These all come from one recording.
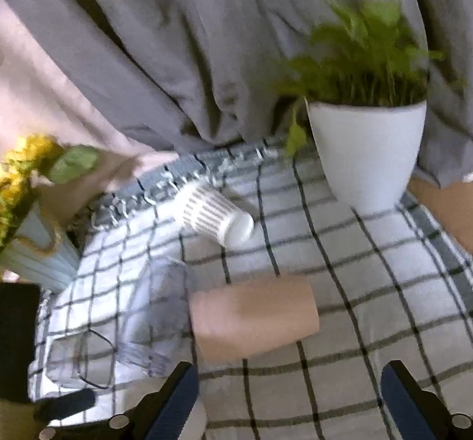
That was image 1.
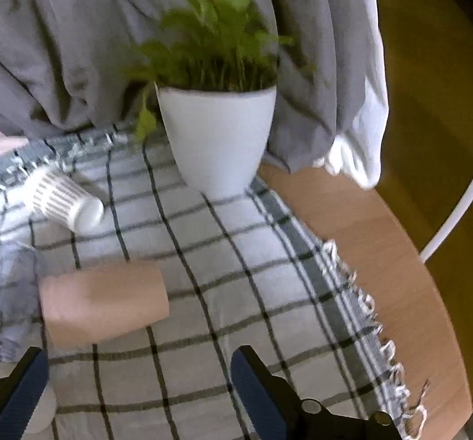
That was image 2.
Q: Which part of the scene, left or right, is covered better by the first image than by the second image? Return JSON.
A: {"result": "left"}
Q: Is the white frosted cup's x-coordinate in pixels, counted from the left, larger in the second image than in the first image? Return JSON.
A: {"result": "no"}
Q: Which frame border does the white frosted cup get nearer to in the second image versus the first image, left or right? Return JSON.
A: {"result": "left"}
